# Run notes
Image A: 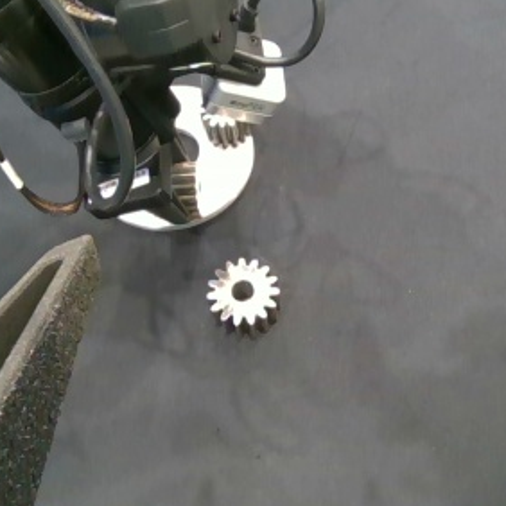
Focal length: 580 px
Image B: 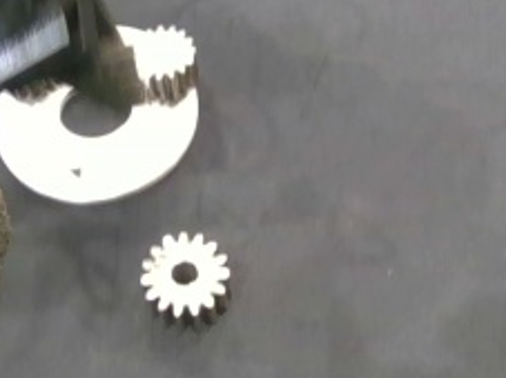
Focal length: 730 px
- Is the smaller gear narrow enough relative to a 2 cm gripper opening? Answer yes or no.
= no
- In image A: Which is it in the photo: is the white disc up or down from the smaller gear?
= up
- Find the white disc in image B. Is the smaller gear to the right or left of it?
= right
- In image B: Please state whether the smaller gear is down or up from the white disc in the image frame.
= down
